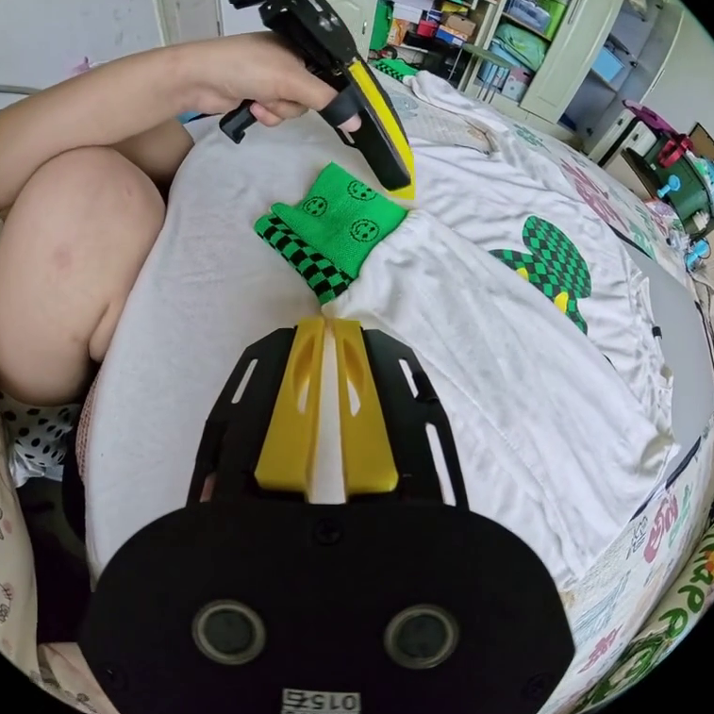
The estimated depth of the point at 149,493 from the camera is 186 millimeters.
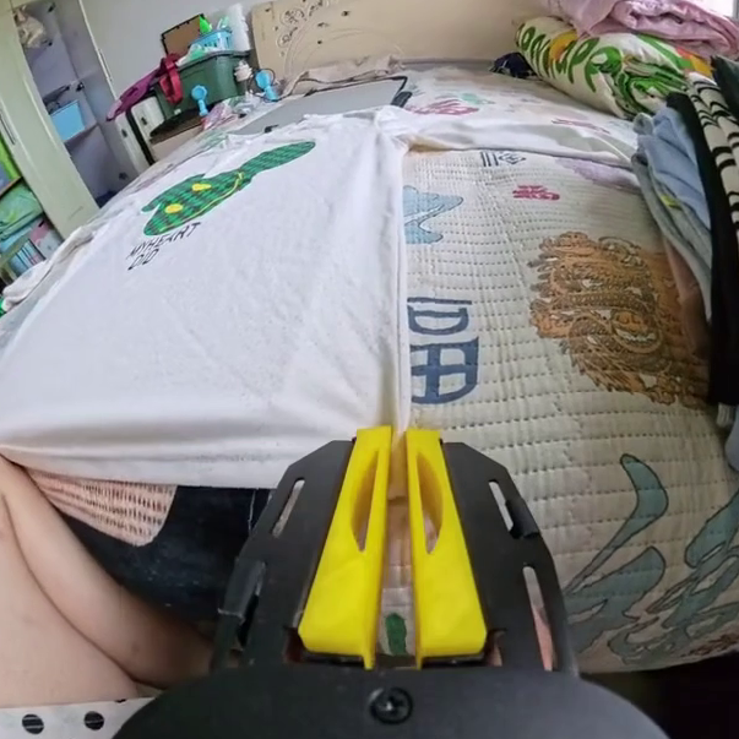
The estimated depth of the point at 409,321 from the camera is 295 millimeters.
